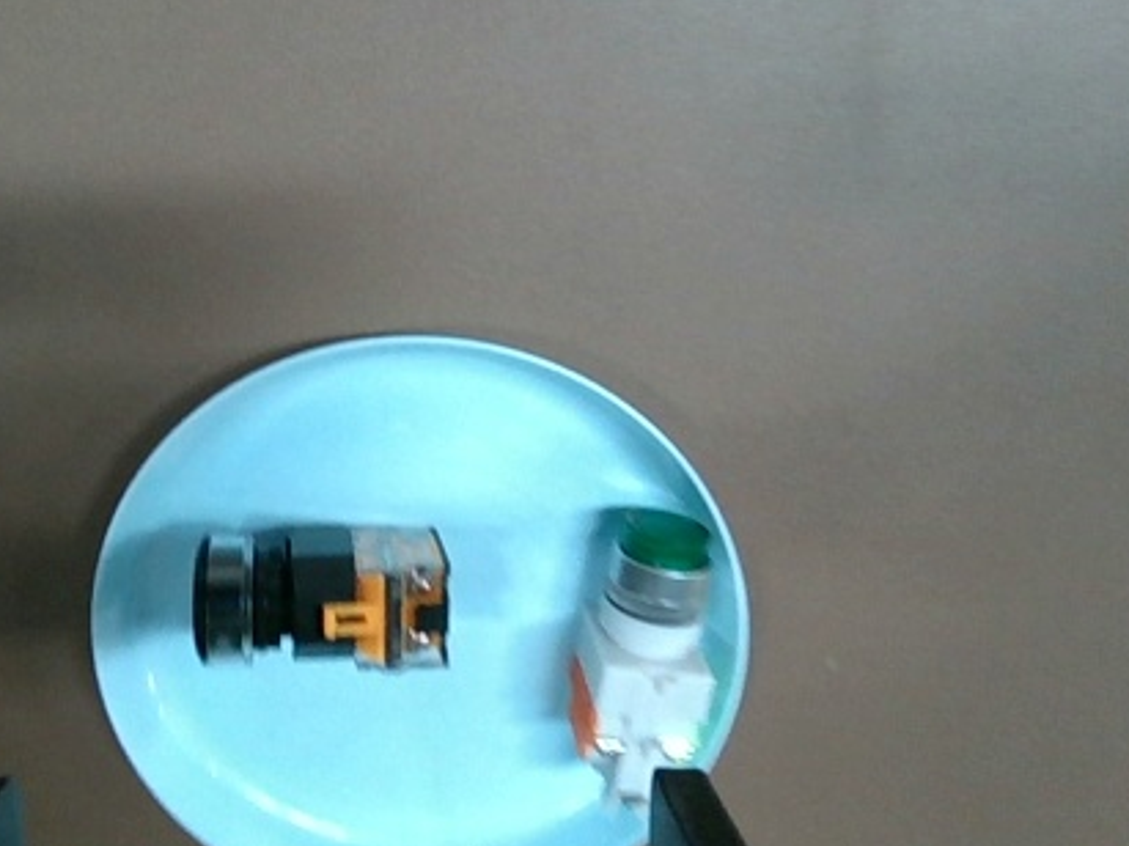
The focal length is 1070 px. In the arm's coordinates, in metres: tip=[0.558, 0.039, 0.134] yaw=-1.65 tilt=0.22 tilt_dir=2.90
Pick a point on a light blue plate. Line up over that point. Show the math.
Light blue plate: at (350, 443)
Going straight down, the gripper lands at: (391, 463)
Error right in the picture ~ -0.012 m
Error up in the picture ~ 0.006 m
Picture right, in the arm's axes = (cos(yaw), sin(yaw)) = (cos(-1.65), sin(-1.65)) = (-0.079, -0.997)
Picture up, in the arm's axes = (-sin(yaw), cos(yaw)) = (0.997, -0.079)
Move = error right * picture right + error up * picture up = -0.012 * (-0.079, -0.997) + 0.006 * (0.997, -0.079) = (0.007, 0.011) m
Goal = tip + move = (0.558, 0.039) + (0.007, 0.011) = (0.565, 0.050) m
Distance to move = sqrt(0.007**2 + 0.011**2) = 0.013 m
Already lined up (within 0.02 m)? 0.013 < 0.02, so yes
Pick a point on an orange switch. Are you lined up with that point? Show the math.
Orange switch: at (325, 597)
Going straight down, the gripper lands at: (391, 463)
Error right in the picture ~ -0.016 m
Error up in the picture ~ -0.024 m
Picture right, in the arm's axes = (cos(yaw), sin(yaw)) = (cos(-1.65), sin(-1.65)) = (-0.079, -0.997)
Picture up, in the arm's axes = (-sin(yaw), cos(yaw)) = (0.997, -0.079)
Move = error right * picture right + error up * picture up = -0.016 * (-0.079, -0.997) + (-0.024) * (0.997, -0.079) = (-0.023, 0.018) m
Goal = tip + move = (0.558, 0.039) + (-0.023, 0.018) = (0.535, 0.057) m
Distance to move = sqrt((-0.023)**2 + 0.018**2) = 0.029 m
Lined up (within 0.02 m)? 0.029 >= 0.02, so no
